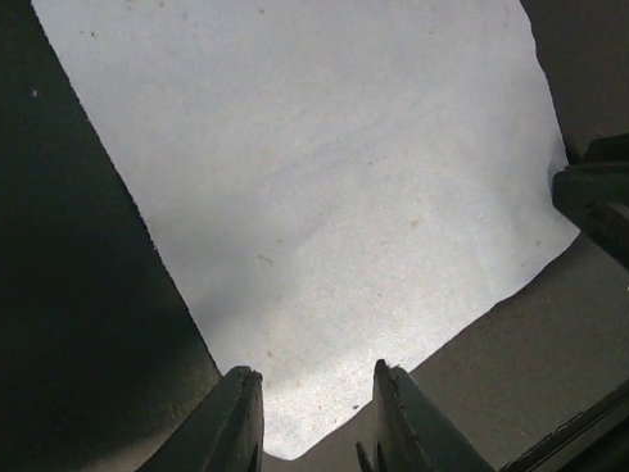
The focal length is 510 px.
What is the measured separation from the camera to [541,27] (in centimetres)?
17.1

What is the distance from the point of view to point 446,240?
158 millimetres

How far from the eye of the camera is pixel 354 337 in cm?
14.4

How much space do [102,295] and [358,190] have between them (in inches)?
2.82

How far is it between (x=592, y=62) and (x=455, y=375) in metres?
0.127

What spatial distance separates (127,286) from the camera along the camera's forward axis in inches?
4.54

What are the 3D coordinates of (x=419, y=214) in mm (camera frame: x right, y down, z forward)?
(32, -6, 152)

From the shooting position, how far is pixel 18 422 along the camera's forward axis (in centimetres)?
10.7

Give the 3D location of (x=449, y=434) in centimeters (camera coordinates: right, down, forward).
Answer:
(1.8, 2.6, 6.7)

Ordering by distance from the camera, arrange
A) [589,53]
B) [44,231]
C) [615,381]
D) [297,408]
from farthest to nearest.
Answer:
[615,381] → [589,53] → [297,408] → [44,231]

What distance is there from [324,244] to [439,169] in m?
0.046

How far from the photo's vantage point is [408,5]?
0.476ft

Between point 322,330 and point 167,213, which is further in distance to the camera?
point 322,330

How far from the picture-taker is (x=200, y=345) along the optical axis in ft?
0.407

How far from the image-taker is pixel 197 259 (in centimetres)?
12.2

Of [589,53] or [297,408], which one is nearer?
[297,408]

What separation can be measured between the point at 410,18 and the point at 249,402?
0.384ft

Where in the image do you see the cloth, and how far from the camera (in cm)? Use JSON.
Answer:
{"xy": [316, 164], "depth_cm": 13.5}
